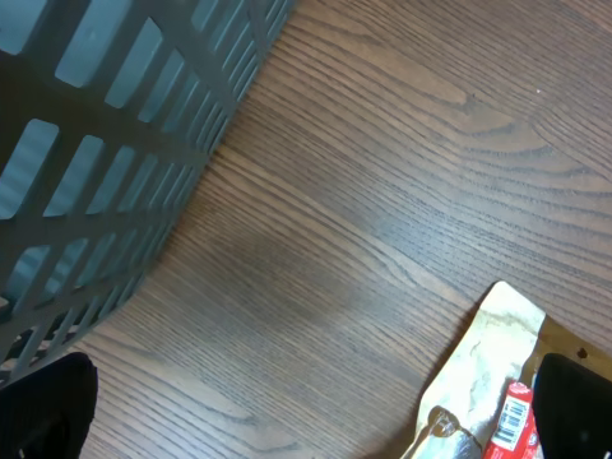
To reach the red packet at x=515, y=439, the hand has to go right.
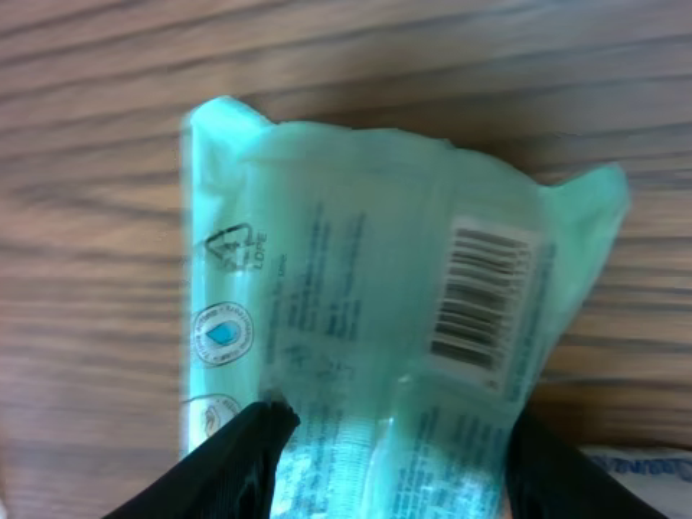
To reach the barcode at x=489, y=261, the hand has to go right.
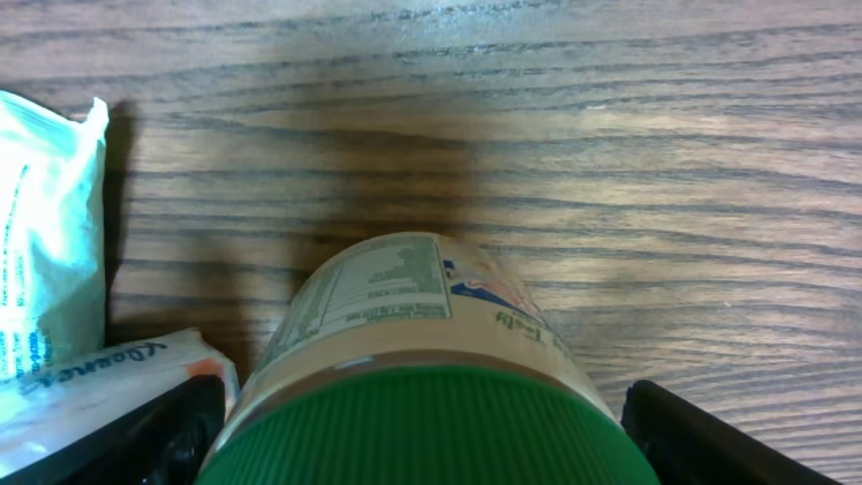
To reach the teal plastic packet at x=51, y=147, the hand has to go left.
